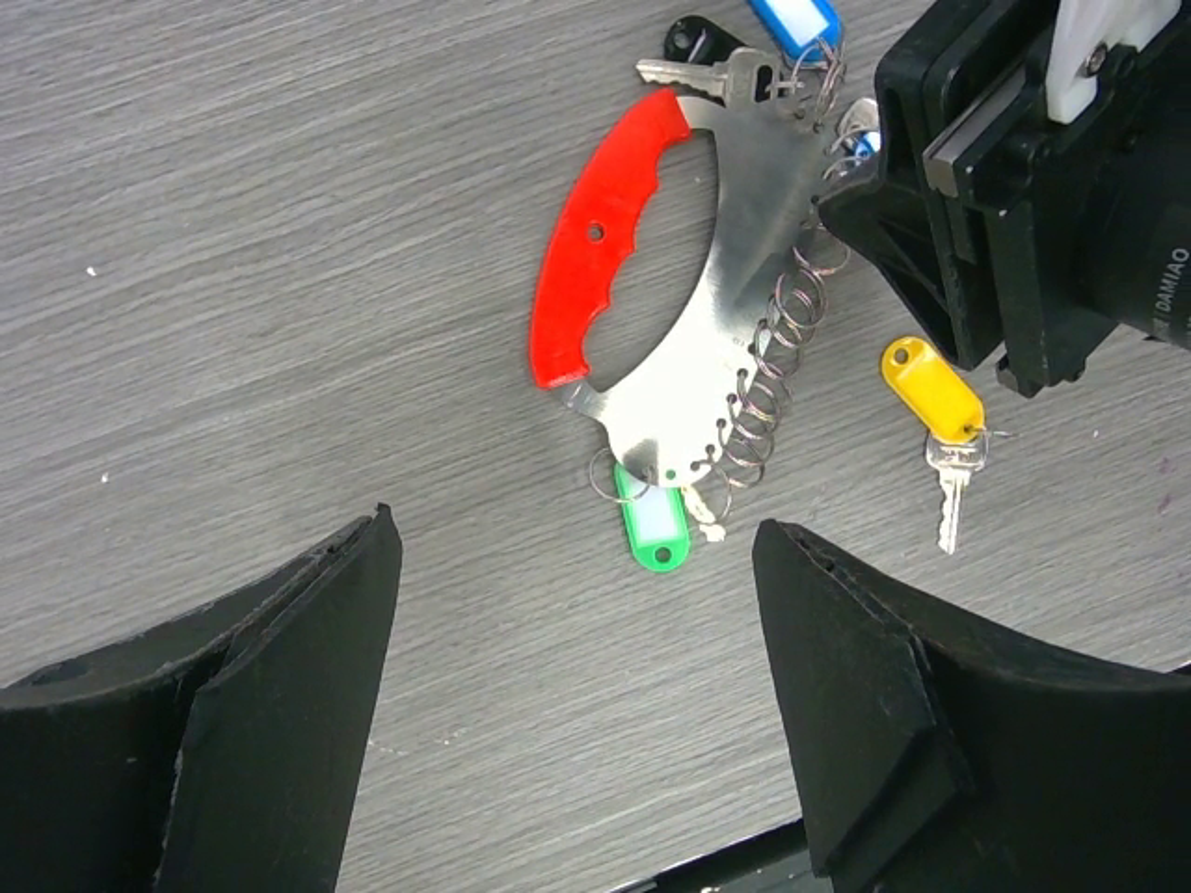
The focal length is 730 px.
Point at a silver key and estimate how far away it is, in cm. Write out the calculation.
Pixel: (957, 460)
Opposite edges: (956, 445), (956, 542)
Size in pixels = 542 - 445 = 97 px
Real size: about 3.9 cm
Depth = focal length * real size / size in pixels = 730 * 3.9 / 97 = 29.4 cm
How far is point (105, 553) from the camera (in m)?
0.260
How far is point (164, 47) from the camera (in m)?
0.251
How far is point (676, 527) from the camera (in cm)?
27.3
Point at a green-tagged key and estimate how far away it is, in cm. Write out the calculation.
Pixel: (655, 512)
Opposite edges: (626, 521), (684, 507)
Size in pixels = sqrt((684 - 626)^2 + (521 - 507)^2) = 60 px
Real size: about 2.2 cm
Depth = focal length * real size / size in pixels = 730 * 2.2 / 60 = 26.8 cm
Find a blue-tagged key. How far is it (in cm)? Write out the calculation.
Pixel: (804, 28)
Opposite edges: (769, 30), (842, 30)
Size in pixels = 842 - 769 = 73 px
Real size: about 2.7 cm
Depth = focal length * real size / size in pixels = 730 * 2.7 / 73 = 27.0 cm
